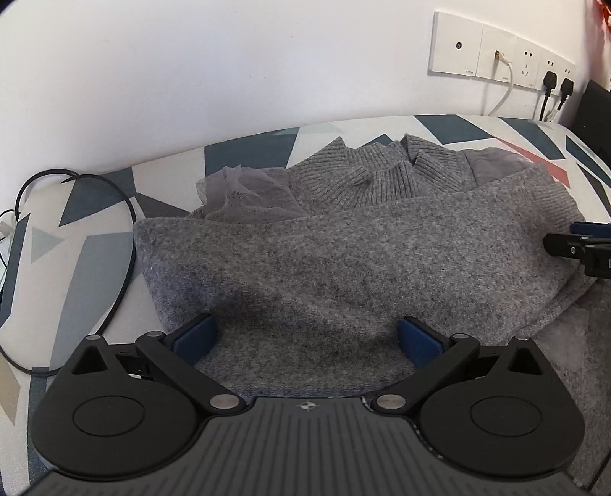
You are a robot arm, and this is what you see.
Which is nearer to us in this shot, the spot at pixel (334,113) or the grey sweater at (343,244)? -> grey sweater at (343,244)
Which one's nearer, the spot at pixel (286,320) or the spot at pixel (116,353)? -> spot at pixel (116,353)
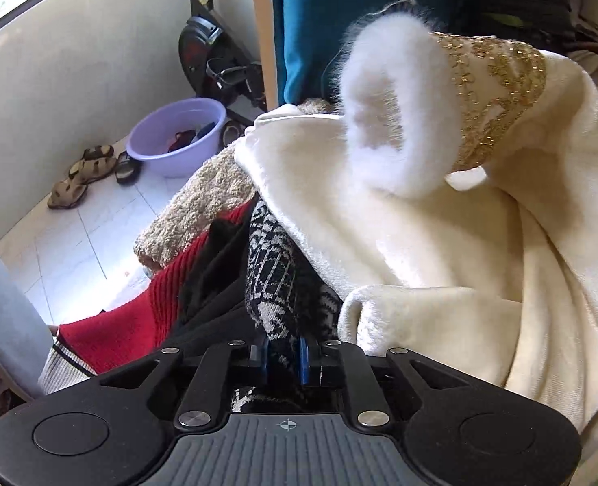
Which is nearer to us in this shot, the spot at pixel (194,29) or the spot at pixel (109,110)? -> spot at pixel (194,29)
